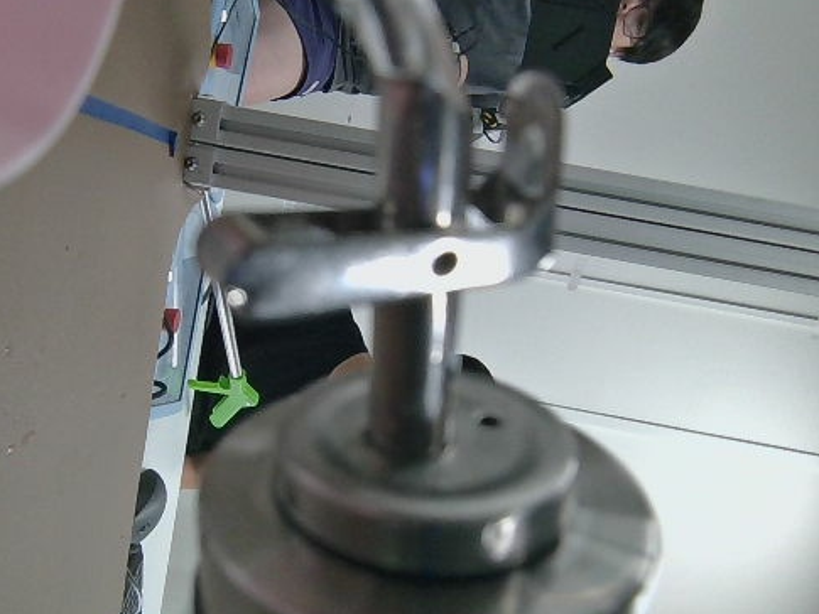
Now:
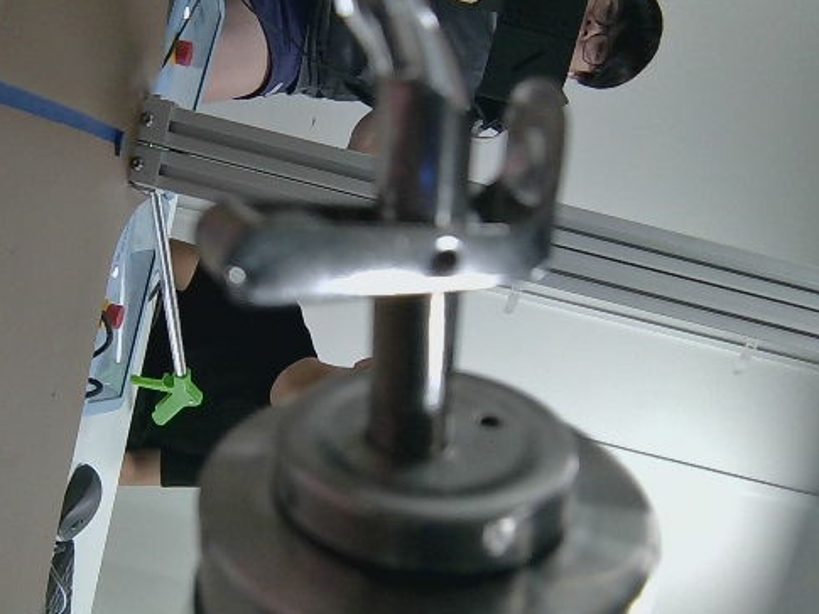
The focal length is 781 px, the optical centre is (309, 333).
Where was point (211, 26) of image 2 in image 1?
[247, 27]
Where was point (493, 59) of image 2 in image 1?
[533, 40]
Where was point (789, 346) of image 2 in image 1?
out of view
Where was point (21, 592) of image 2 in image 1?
[101, 593]
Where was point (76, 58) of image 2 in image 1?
[131, 59]
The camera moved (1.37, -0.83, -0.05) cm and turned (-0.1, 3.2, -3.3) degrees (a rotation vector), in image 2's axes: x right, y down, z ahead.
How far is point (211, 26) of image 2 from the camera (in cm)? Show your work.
Same point in image 1: (247, 27)
Lens distortion: small
With the camera's turn undone = (247, 27) rotated by (0.1, -3.2, 3.3) degrees = (221, 19)
Shift in x = 221 - 211 = 10 px
Pixels from centre = 221 - 309 = -88 px
Depth = (focal length · move right - pixels from centre · move ahead) / shift = (781 · 1.37 - (-88) · (-0.05)) / 10 = (1069.97 - 4.4) / 10 = 1065.57 / 10 = 106.6 cm
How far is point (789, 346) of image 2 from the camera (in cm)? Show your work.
Same point in image 1: out of view, so can't triangulate
Depth by eye ≈ 56.9 cm
